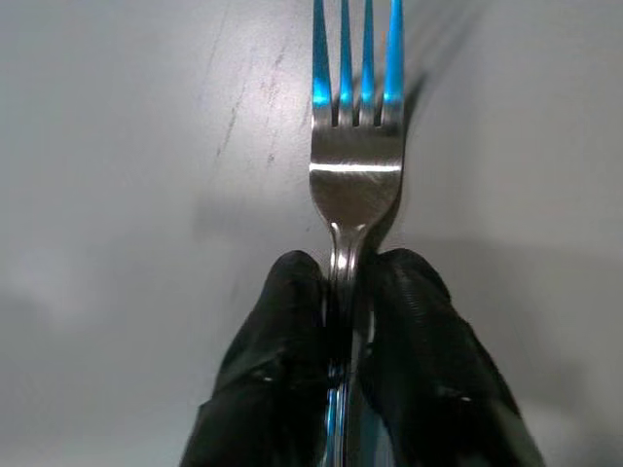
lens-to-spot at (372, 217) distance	10.1 centimeters
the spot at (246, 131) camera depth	11.9 centimeters
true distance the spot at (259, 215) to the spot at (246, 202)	0.5 centimeters
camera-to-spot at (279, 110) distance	11.8 centimeters
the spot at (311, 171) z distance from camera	10.3 centimeters
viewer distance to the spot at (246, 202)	11.7 centimeters
